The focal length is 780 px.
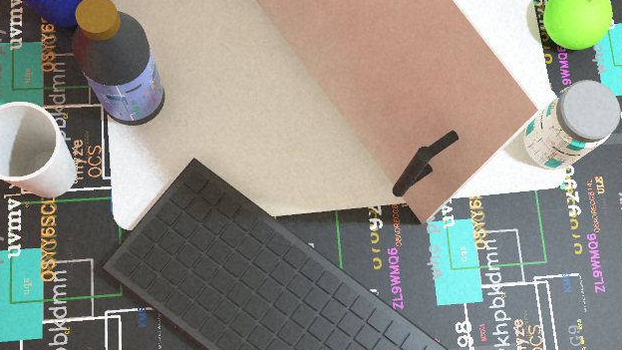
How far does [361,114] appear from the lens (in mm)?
702

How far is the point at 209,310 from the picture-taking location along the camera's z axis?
2.262 ft

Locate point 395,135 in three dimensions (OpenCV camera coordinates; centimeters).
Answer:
(7.1, -3.4, 65.5)

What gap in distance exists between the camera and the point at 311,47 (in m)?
0.72

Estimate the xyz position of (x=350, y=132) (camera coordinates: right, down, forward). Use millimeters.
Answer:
(38, -42, 758)

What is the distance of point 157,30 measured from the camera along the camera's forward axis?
773 mm

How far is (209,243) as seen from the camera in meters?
0.70

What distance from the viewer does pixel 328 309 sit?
696 mm

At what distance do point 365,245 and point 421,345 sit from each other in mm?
106

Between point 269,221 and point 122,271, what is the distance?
13.7 centimetres

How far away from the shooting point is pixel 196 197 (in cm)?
71.8

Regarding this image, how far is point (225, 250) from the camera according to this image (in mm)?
704

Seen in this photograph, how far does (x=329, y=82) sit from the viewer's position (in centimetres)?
73.0

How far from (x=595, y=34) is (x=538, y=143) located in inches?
5.00

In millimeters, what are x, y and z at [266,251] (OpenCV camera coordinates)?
(-40, 70, 706)
